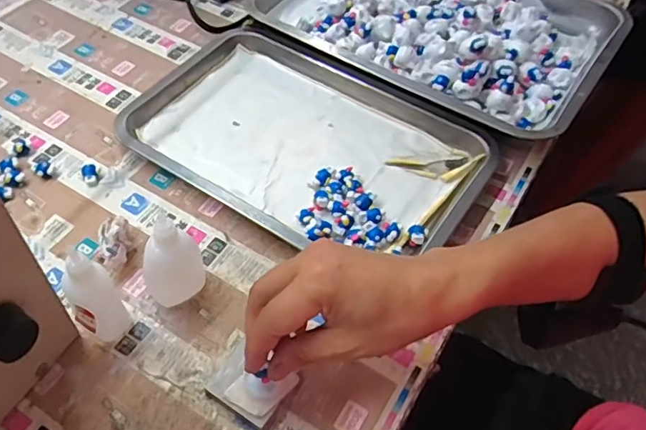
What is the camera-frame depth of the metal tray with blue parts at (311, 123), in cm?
48.9
